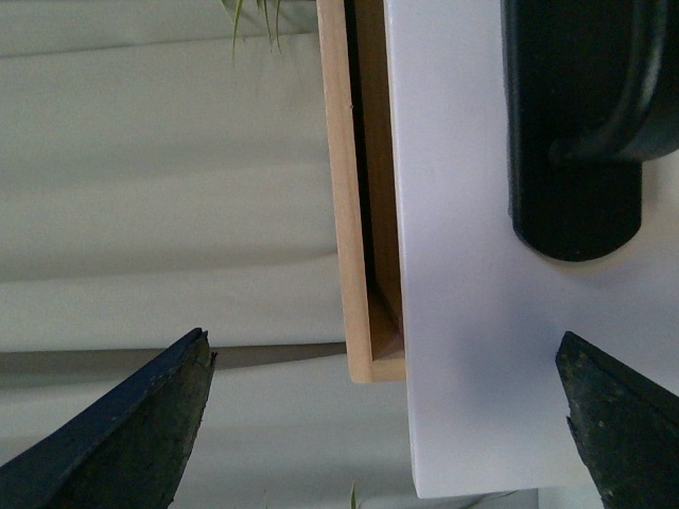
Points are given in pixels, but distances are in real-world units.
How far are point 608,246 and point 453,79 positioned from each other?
50mm

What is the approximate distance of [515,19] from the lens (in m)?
0.082

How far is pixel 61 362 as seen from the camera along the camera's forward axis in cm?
45.0

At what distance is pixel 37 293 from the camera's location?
43.8 centimetres

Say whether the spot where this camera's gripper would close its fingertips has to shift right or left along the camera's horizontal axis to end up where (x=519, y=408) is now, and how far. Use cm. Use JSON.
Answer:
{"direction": "right", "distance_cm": 3.3}

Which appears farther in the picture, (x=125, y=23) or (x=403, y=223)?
(x=125, y=23)

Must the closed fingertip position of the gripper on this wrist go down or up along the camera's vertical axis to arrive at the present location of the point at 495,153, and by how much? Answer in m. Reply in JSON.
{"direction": "up", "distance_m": 0.042}

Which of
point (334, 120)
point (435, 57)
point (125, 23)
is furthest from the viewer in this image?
point (125, 23)

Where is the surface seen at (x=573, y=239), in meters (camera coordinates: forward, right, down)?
(0.091, 0.051, -0.005)

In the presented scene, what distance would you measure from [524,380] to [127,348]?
0.442m

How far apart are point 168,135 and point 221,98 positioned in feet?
0.223

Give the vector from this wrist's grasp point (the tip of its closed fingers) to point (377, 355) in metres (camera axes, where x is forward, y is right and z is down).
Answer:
(0.093, 0.007, 0.025)

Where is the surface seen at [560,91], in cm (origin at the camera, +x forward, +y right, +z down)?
(8.4, 4.4, -3.4)

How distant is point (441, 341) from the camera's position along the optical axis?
0.326ft

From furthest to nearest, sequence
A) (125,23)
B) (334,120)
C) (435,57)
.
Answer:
1. (125,23)
2. (334,120)
3. (435,57)

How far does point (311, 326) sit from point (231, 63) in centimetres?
28.5

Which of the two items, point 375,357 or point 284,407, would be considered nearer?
point 375,357

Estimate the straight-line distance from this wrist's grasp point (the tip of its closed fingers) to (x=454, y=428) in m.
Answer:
0.029

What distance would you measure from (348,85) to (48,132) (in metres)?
0.404

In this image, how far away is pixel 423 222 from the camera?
0.312 ft

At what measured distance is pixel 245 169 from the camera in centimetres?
44.9

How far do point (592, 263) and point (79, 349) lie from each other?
0.489m

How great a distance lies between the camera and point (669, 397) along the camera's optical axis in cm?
7.6

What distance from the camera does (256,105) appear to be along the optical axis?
43.8 cm

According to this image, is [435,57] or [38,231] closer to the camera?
[435,57]

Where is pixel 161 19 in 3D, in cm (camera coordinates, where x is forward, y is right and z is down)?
(43.4, -18.3, -24.9)

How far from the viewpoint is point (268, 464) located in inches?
18.96
